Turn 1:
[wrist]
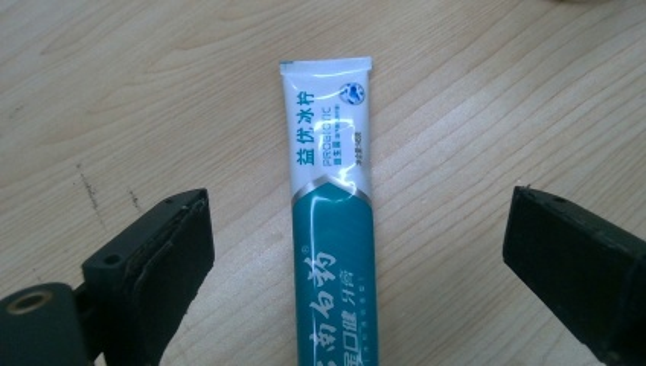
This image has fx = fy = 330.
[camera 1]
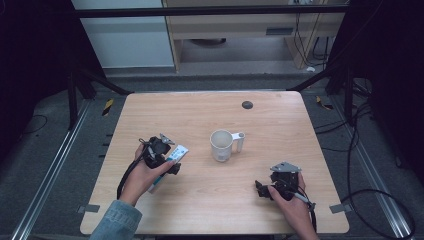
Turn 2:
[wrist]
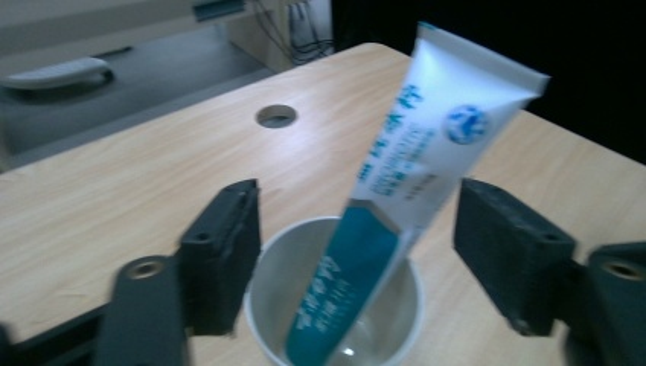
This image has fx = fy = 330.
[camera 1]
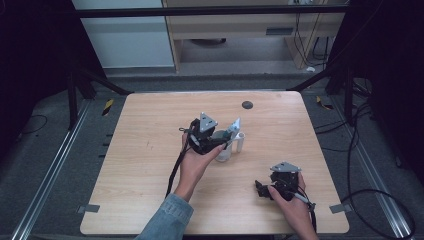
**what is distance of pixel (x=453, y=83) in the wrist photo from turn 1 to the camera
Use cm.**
16.5 cm.

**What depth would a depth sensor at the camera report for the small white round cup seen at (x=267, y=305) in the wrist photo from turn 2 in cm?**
16.8 cm.

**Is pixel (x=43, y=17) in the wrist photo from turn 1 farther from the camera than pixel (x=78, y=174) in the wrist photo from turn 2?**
No.

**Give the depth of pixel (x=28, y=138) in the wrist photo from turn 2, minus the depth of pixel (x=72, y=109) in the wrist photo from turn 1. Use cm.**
116.3 cm.

